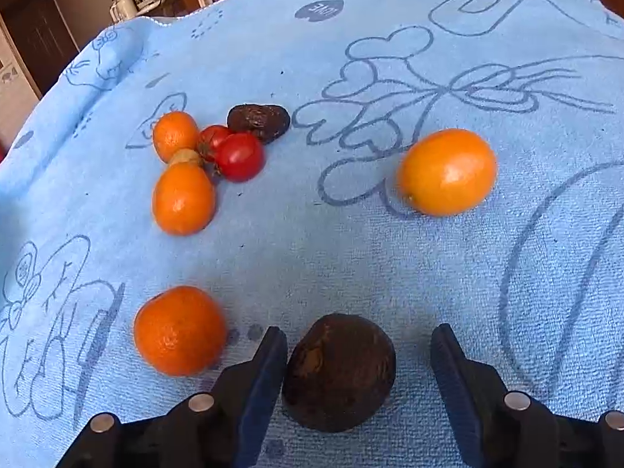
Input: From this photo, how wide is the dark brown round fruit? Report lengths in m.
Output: 0.034 m
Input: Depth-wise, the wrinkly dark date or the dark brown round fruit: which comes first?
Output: The dark brown round fruit
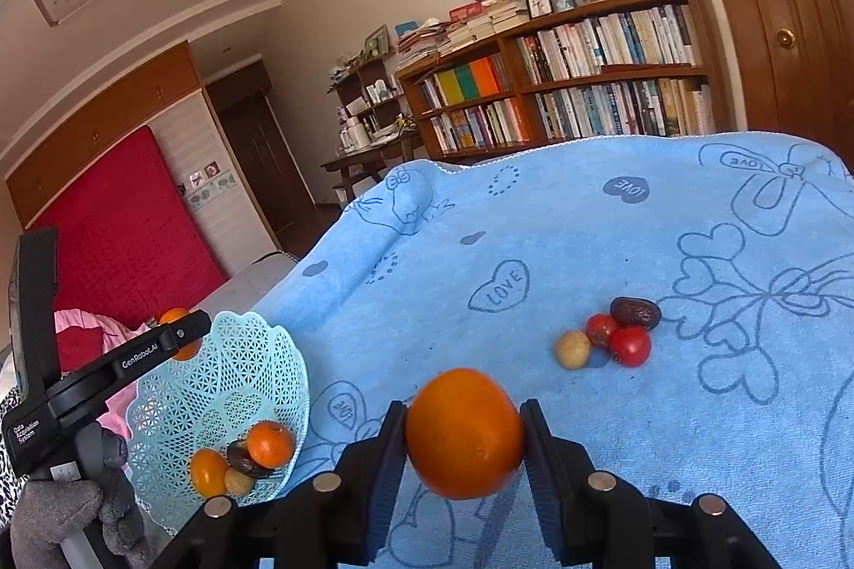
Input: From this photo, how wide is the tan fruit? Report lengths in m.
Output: 0.027 m
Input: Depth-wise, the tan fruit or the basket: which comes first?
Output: The tan fruit
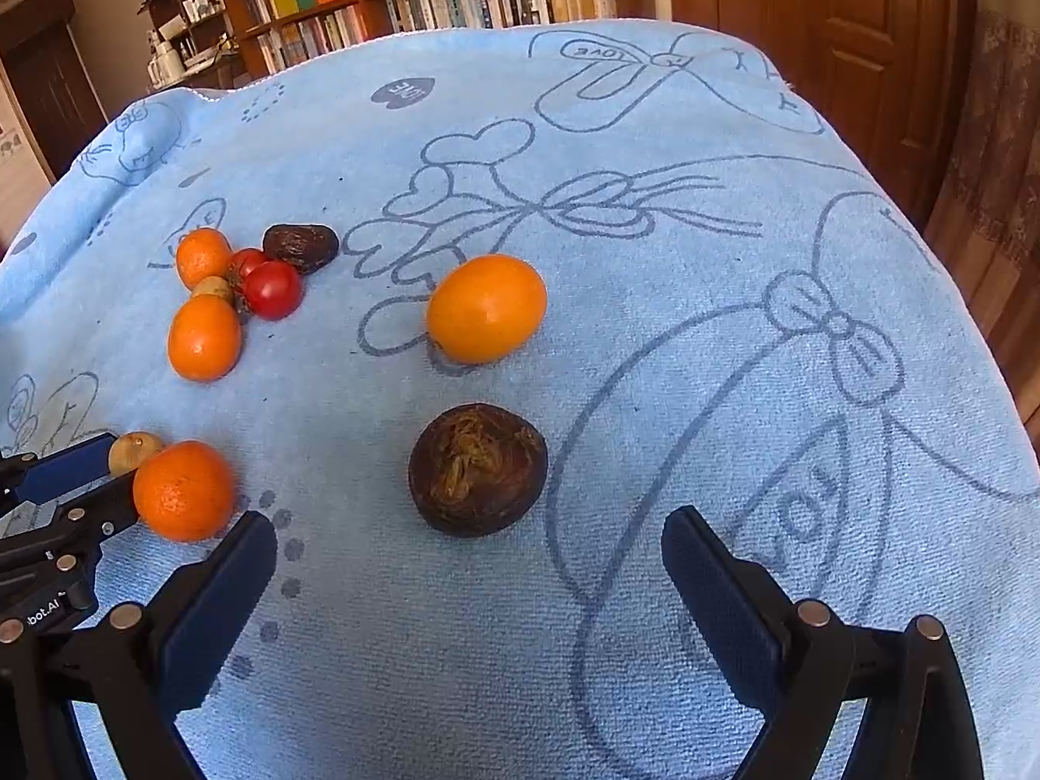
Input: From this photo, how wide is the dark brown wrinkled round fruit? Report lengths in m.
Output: 0.039 m
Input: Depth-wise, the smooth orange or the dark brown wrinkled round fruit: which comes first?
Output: The dark brown wrinkled round fruit
